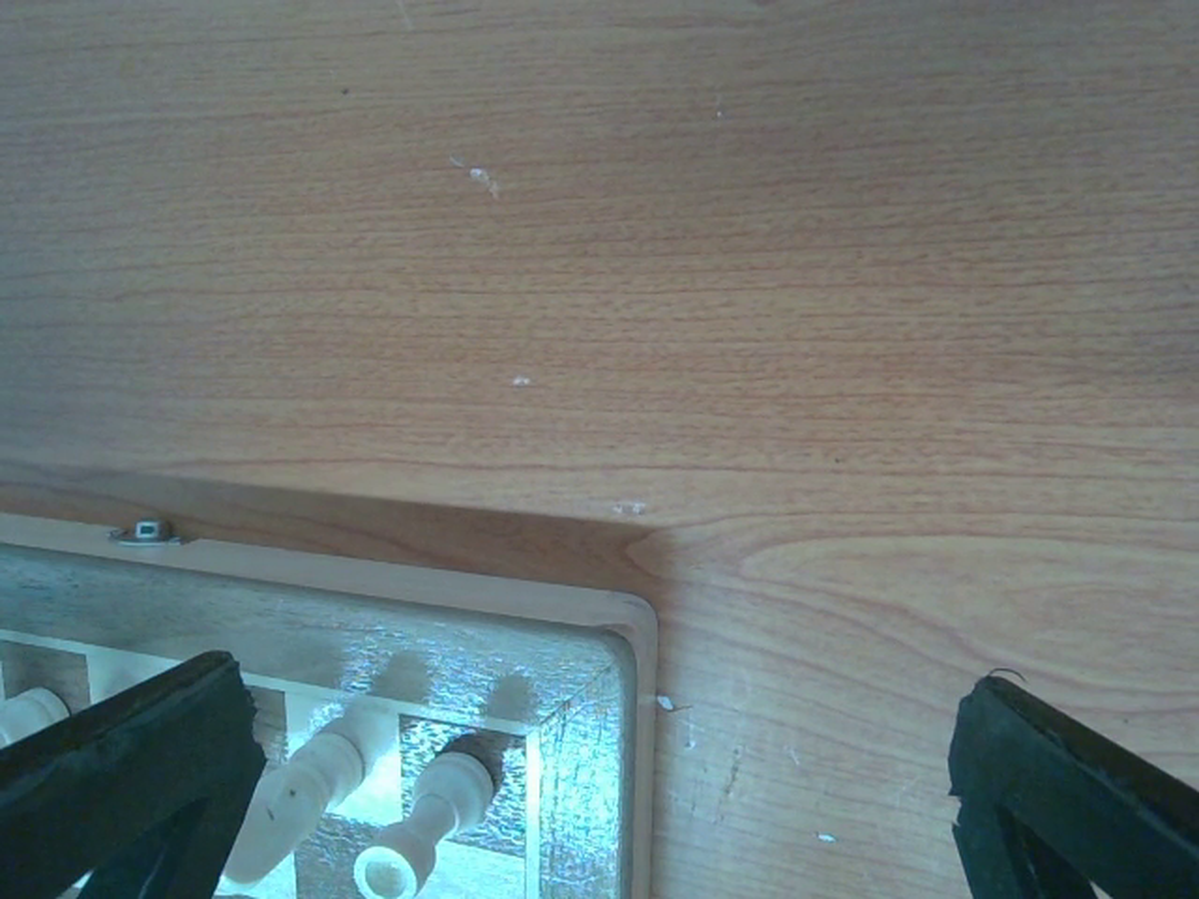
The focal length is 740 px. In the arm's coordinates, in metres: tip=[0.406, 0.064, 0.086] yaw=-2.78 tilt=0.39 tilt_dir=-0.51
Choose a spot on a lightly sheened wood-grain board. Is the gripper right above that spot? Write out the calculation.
Lightly sheened wood-grain board: pixel (789, 336)
Spot straight below the gripper: (696, 550)
Error right in the picture ~ 0.018 m
Error up in the picture ~ 0.048 m
Picture right, in the arm's axes = (cos(yaw), sin(yaw)) = (cos(-2.78), sin(-2.78)) = (-0.935, -0.354)
Picture up, in the arm's axes = (-sin(yaw), cos(yaw)) = (0.354, -0.935)
Move = error right * picture right + error up * picture up = 0.018 * (-0.935, -0.354) + 0.048 * (0.354, -0.935) = (0.000, -0.051) m
Target = tip + move = (0.406, 0.064) + (0.000, -0.051) = (0.406, 0.013) m
Length of the move = sqrt(0.000**2 + (-0.051)**2) = 0.051 m
Lined up (within 0.02 m)? 0.051 >= 0.02, so no
